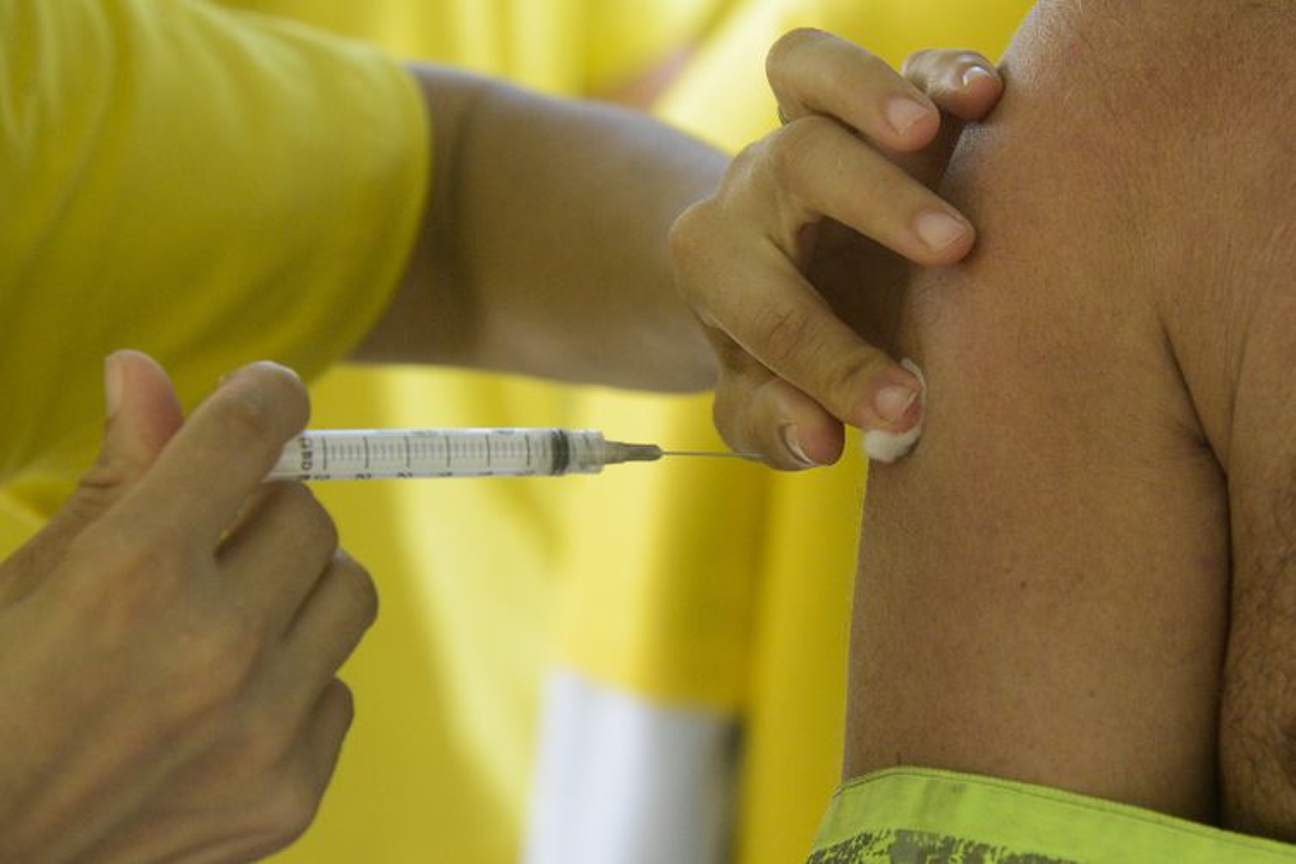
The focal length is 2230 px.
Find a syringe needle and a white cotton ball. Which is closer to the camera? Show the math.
Syringe needle: at (657, 454), depth ≈ 44.8 cm
White cotton ball: at (898, 440), depth ≈ 39.6 cm
Comparison: 39.6 < 44.8
Closer: white cotton ball
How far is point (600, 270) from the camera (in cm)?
54.8
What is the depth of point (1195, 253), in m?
0.376
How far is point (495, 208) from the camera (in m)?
0.570
